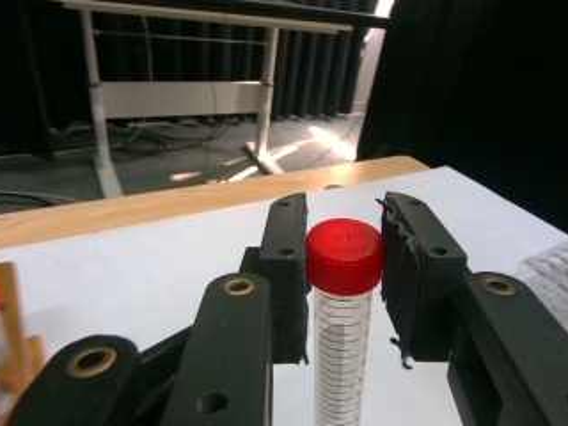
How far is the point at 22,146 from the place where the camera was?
1.553 metres

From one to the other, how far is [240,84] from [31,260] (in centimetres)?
158.0

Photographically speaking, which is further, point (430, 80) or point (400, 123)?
point (400, 123)

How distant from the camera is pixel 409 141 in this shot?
1598 millimetres

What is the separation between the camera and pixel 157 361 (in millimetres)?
65

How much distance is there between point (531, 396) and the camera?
4.6 centimetres

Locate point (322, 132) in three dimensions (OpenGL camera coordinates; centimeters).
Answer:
(25.1, 52.4, -249.4)

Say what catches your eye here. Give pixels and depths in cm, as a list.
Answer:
- red cap (341, 258): 9.3 cm

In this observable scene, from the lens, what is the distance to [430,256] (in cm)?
7.2

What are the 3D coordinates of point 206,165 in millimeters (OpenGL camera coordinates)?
(-370, 228, -1899)

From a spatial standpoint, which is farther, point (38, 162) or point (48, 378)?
point (38, 162)

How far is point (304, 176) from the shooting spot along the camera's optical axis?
0.644 meters

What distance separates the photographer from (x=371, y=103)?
5.304ft

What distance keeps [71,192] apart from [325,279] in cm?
171.8

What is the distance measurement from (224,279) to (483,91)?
1425 mm

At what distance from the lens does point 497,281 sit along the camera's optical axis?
69 millimetres

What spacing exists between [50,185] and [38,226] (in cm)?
134.4

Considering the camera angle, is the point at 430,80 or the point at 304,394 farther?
the point at 430,80
